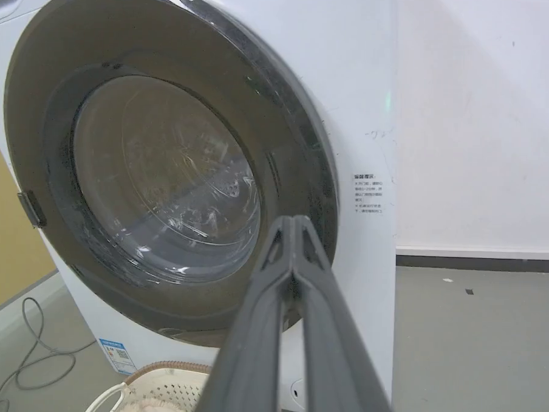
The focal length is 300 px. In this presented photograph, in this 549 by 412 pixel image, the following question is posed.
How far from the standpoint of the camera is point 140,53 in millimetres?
306

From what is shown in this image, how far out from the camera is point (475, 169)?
73.8 centimetres

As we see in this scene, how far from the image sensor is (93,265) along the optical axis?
19.20 inches

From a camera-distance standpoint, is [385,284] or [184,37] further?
[385,284]

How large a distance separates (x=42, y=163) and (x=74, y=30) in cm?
22.1

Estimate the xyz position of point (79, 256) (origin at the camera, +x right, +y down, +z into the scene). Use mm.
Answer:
(-317, 83, 489)

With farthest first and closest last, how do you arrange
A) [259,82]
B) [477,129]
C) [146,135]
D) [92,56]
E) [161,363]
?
[477,129] > [161,363] > [146,135] > [92,56] > [259,82]

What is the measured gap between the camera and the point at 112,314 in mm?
583

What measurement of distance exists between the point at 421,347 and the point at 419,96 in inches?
23.45

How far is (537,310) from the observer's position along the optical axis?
0.686m

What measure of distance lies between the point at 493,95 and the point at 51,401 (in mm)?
1261

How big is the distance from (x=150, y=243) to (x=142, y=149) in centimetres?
16.0

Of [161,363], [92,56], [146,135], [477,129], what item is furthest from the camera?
[477,129]

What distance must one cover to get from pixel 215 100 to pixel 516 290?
2.962ft

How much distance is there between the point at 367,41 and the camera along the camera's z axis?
0.856 feet

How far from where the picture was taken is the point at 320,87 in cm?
29.0

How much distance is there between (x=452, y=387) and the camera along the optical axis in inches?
22.19

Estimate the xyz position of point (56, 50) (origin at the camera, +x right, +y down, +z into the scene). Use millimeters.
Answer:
(-244, -175, 333)

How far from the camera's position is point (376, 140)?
11.56 inches

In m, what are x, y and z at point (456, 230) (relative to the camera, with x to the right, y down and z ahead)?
(0.516, 0.068, 0.816)

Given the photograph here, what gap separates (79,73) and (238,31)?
0.226 m

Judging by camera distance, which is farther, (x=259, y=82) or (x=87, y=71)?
(x=87, y=71)

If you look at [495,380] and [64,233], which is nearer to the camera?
[64,233]
